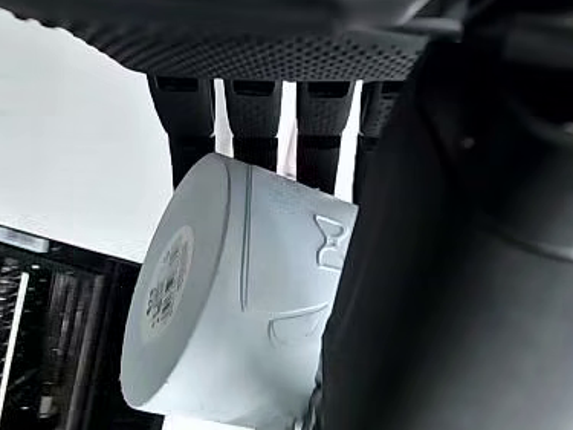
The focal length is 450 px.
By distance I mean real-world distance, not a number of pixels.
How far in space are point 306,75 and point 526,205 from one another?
6.0 cm

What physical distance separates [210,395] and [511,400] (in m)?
0.075

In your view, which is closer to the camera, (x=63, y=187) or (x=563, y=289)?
(x=563, y=289)

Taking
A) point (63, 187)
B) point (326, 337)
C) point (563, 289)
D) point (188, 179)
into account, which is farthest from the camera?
point (63, 187)

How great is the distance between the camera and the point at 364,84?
0.419ft

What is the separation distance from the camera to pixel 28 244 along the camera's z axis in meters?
0.500

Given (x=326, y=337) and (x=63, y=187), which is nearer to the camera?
(x=326, y=337)

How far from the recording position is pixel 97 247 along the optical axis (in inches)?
19.27

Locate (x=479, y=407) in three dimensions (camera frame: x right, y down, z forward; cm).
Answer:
(2.2, 2.2, 5.1)

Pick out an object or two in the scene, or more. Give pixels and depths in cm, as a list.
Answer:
- pale blue cup (260, 282): 10.8 cm
- round label (168, 276): 12.5 cm

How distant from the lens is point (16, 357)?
0.532 m

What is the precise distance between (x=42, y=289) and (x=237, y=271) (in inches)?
19.05

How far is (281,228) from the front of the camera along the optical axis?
114mm

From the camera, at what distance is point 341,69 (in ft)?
0.290

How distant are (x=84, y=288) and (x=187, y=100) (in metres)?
0.434

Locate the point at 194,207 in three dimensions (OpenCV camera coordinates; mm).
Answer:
(-25, -2, 124)

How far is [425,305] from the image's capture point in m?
0.050

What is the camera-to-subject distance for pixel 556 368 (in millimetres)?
48
